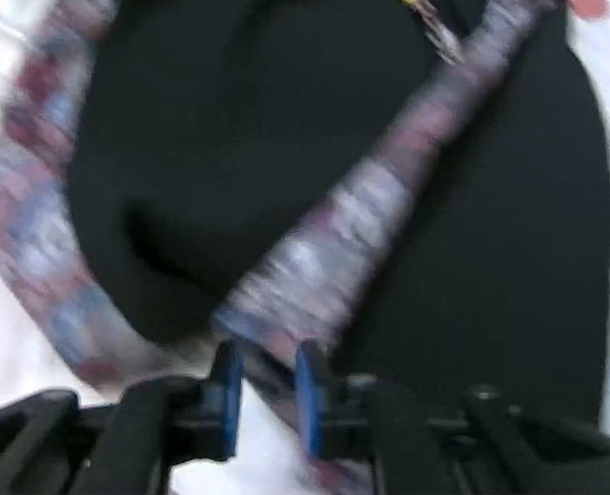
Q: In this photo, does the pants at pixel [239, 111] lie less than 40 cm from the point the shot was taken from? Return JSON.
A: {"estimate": true}
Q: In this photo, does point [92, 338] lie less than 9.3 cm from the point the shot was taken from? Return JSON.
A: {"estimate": false}
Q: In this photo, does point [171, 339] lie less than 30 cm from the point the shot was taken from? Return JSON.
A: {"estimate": true}
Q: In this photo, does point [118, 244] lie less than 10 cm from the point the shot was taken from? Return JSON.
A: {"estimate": false}
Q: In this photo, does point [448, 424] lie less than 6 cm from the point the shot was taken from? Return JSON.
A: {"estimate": false}
